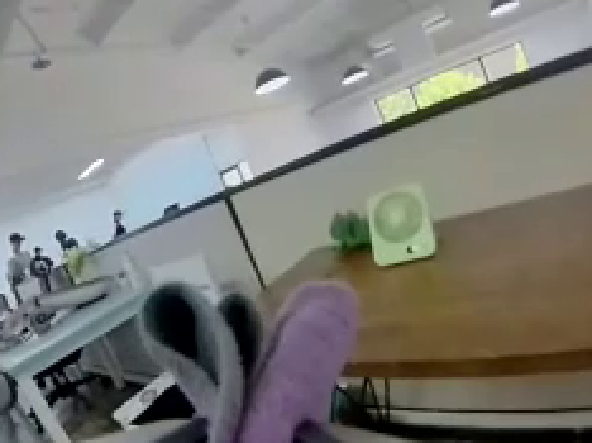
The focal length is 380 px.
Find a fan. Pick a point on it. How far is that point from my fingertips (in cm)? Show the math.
Where the fingertips would meet: at (237, 410), depth ≈ 10.7 cm
Fan: at (400, 229), depth ≈ 77.3 cm
Ahead = object depth − fingertip depth = 77.3 − 10.7 = 66.6 cm
Right of the fingertips ≈ 30.1 cm
Down from the fingertips ≈ -5.8 cm
Distance = √(ahead² + right² + down²) = √(66.6² + 30.1² + (-5.8)²) = 73.3 cm
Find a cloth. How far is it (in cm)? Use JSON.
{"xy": [261, 421], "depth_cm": 9.2}
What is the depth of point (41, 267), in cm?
254.5
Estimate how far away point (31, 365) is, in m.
1.263
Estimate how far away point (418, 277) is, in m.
0.674
